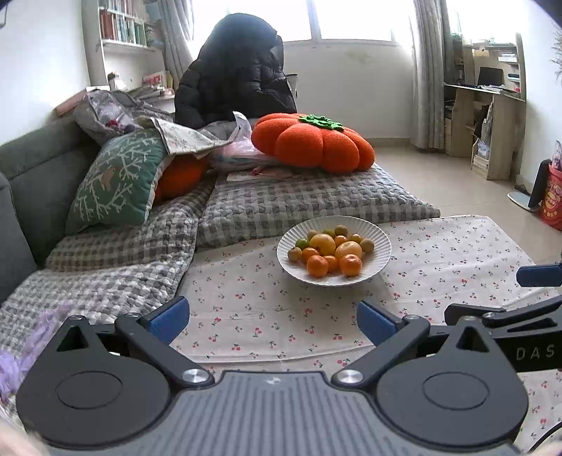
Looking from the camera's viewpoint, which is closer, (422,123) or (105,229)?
(105,229)

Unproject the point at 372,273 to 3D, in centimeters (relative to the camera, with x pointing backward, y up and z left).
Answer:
(-40.1, -5.4, -16.1)

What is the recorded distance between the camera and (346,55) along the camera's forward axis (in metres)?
1.913

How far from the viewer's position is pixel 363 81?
2035mm

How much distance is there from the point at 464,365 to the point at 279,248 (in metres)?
0.442

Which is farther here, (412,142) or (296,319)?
(412,142)

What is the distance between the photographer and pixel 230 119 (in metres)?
1.185

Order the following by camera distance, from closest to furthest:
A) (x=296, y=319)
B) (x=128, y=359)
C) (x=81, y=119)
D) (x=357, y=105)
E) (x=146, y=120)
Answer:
(x=128, y=359), (x=296, y=319), (x=146, y=120), (x=81, y=119), (x=357, y=105)

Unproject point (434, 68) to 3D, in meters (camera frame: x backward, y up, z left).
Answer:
(-1.632, 1.540, -1.451)

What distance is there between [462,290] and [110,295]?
63.8 cm

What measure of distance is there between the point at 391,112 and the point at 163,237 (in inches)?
97.47

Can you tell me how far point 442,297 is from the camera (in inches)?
14.83

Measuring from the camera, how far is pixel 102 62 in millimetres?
1033

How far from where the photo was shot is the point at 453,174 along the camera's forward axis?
5.488 feet

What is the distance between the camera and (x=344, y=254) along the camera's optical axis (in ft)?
1.467

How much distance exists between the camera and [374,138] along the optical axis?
2342 mm

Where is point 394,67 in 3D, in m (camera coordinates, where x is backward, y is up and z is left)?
(-1.894, 1.645, -1.165)

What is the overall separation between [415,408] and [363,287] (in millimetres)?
409

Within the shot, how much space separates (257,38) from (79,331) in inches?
63.04

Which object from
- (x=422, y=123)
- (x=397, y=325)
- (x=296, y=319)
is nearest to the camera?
(x=397, y=325)

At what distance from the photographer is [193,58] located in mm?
1825

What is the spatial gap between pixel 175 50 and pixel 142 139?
1839mm

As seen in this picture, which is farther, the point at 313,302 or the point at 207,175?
the point at 207,175
